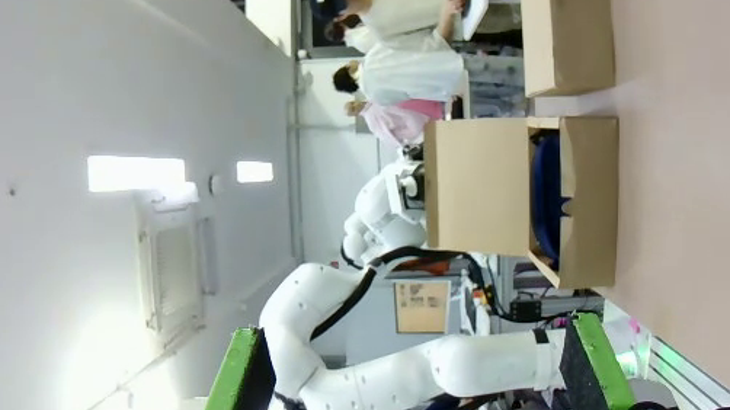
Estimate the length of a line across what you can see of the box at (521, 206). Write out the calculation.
Real size ≈ 24.4 cm
Opposite edges: (521, 119), (521, 255)
Size in pixels = 255 − 119 = 136 px
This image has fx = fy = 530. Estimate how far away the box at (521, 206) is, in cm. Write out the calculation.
Depth = focal length × real size / size in pixels = 530 × 24.4 / 136 = 95.1 cm
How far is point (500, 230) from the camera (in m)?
0.98
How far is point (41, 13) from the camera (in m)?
1.84
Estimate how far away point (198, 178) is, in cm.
351.7
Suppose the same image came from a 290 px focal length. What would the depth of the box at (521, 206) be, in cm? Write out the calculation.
Depth = focal length × real size / size in pixels = 290 × 24.4 / 136 = 52.0 cm
